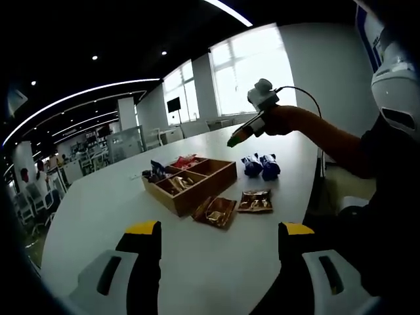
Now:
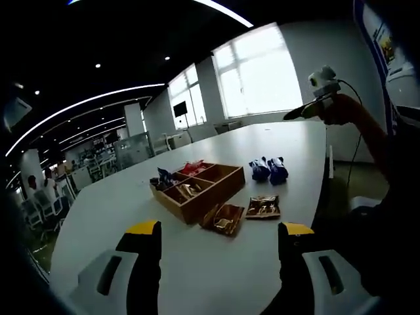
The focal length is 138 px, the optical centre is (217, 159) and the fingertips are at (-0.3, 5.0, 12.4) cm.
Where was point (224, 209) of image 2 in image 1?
[217, 202]
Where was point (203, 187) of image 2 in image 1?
[196, 180]
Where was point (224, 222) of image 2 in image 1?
[216, 215]
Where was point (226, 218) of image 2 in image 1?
[219, 210]
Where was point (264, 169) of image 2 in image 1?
[257, 165]
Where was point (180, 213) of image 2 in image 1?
[173, 205]
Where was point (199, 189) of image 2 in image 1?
[192, 182]
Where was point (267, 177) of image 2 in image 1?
[259, 173]
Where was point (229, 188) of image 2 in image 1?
[221, 181]
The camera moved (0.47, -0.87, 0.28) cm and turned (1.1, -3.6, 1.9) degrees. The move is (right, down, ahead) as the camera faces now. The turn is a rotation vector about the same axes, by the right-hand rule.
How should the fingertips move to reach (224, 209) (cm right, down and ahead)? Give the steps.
Match in image 1: (217, 202)
Lens distortion: small
Corrected for the turn = (217, 202) rotated by (-1.1, 3.6, -1.9) degrees = (227, 205)
Parallax in y = 205 - 209 = -4 px, too small to triangulate
Estimated depth ~ 25.0 cm
Right of the camera ~ 1.3 cm
Down from the camera ~ 9.4 cm
From the fingertips = (right, down, depth) - fingertips = (1.3, 9.4, 25.0) - (-0.3, 5.0, 12.4) = (1.6, 4.4, 12.6) cm
Between the fingers? no
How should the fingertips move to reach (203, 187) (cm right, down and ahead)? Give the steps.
Match in image 1: (196, 180)
Lens distortion: small
Corrected for the turn = (196, 180) rotated by (-1.1, 3.6, -1.9) degrees = (205, 183)
Parallax in y = 183 - 187 = -4 px, too small to triangulate
Estimated depth ~ 34.3 cm
Right of the camera = (x - centre x) * depth / focal length = (203 - 217) * 34.3 / 138 = -3.5 cm
Down from the camera = (y - centre y) * depth / focal length = (187 - 159) * 34.3 / 138 = 7.0 cm
From the fingertips = (right, down, depth) - fingertips = (-3.5, 7.0, 34.3) - (-0.3, 5.0, 12.4) = (-3.2, 2.0, 21.9) cm
Between the fingers? no
